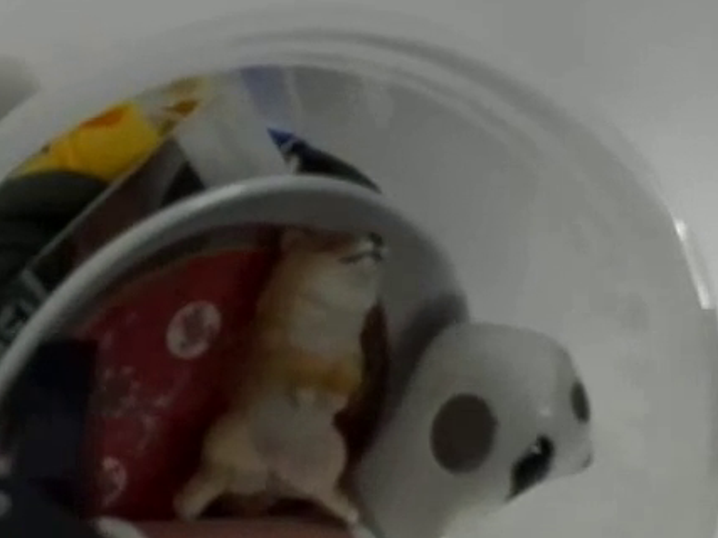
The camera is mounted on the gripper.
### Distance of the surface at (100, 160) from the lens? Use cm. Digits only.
18.1

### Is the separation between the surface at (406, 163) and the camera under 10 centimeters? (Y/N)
N

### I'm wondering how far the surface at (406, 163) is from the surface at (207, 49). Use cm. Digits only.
4.1

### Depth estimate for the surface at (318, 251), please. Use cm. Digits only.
19.2

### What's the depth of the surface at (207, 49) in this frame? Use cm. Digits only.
20.7

